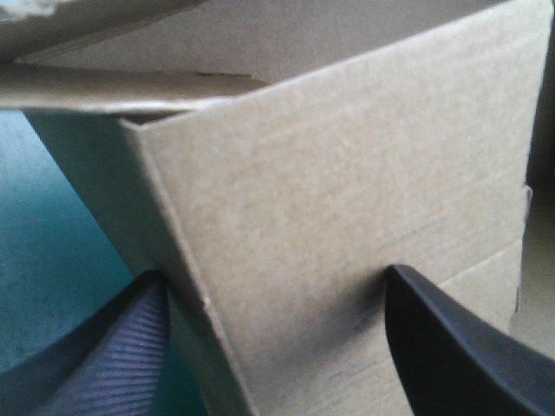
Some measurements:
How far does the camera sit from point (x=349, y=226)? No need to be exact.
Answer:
11 centimeters.
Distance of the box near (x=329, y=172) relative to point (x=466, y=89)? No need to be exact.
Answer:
4 centimeters.
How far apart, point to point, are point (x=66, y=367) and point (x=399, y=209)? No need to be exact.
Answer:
8 centimeters.
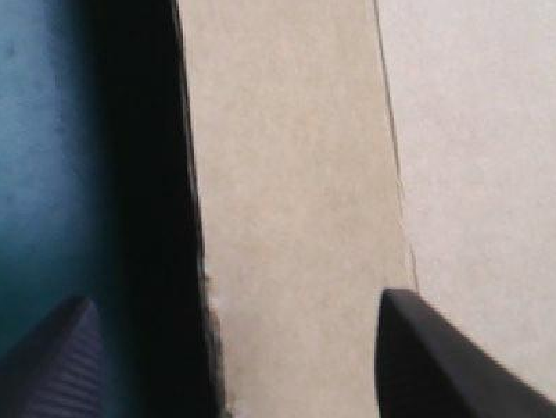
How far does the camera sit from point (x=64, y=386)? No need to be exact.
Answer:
10 centimeters.
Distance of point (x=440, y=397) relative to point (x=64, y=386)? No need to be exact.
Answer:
5 centimeters.
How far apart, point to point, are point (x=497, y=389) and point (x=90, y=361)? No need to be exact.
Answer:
6 centimeters.
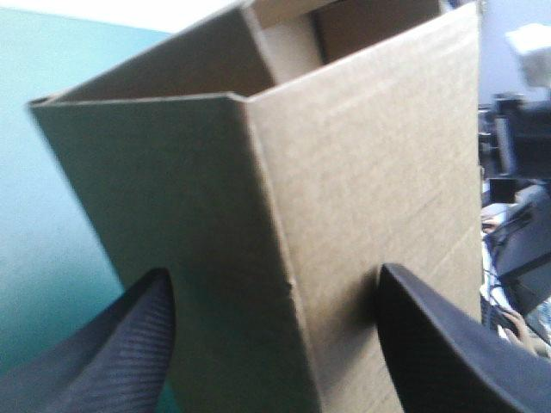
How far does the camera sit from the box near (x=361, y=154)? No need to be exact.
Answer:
11 centimeters.
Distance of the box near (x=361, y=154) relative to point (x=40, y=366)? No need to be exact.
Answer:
8 centimeters.
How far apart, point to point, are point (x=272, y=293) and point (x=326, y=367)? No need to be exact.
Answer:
3 centimeters.
